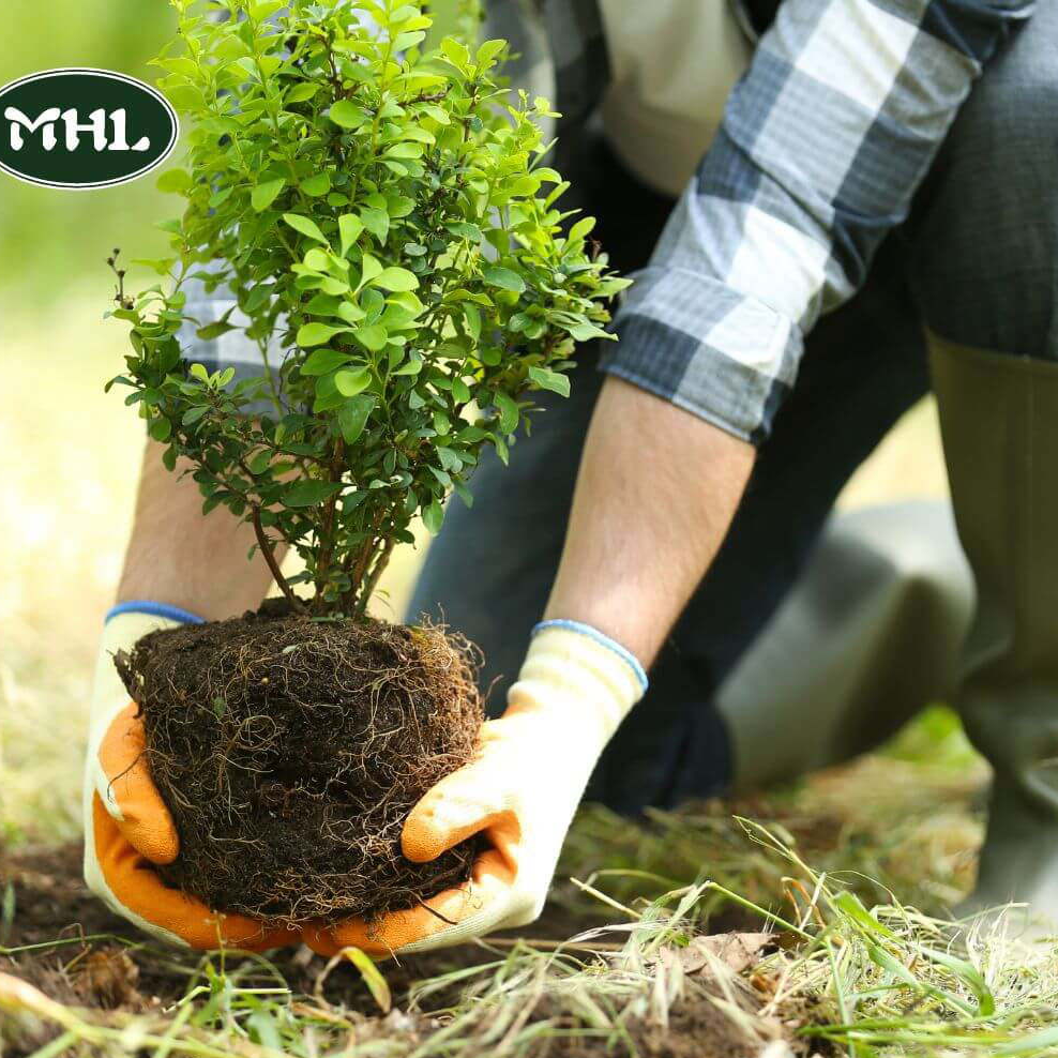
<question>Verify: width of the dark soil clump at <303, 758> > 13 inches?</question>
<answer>No.</answer>
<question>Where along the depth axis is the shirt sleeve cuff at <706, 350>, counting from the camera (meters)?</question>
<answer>1.333 meters.</answer>
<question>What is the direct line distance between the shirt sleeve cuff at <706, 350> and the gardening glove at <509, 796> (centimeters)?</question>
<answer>28.5 centimeters.</answer>
